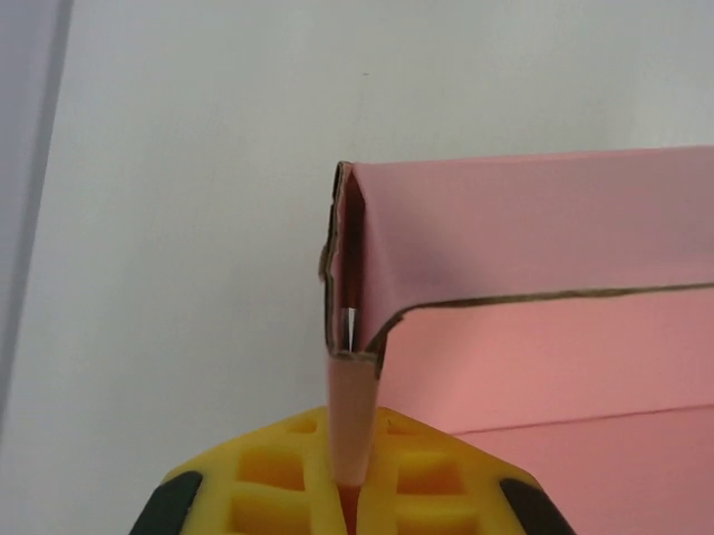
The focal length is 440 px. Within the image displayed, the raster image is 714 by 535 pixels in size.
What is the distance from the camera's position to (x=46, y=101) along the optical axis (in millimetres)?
365

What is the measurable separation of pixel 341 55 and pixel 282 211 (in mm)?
103

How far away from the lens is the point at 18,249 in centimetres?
38.4

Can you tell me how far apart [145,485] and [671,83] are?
0.42 meters

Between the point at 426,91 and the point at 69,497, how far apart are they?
41.3 centimetres

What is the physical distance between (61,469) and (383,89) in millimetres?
390

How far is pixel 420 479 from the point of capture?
72 millimetres

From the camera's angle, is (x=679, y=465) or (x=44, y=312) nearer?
(x=679, y=465)

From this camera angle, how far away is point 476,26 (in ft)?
0.79

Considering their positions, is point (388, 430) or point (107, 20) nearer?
point (388, 430)

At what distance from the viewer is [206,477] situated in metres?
0.06

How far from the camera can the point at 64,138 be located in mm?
354

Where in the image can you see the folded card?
(536, 290)

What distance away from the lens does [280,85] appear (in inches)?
11.17

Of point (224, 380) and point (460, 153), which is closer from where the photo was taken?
point (460, 153)

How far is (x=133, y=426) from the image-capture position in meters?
0.33

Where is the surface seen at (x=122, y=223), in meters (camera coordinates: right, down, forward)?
(-0.177, -0.034, 0.333)

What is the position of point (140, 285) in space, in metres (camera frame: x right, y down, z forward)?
(-0.160, 0.014, 0.327)
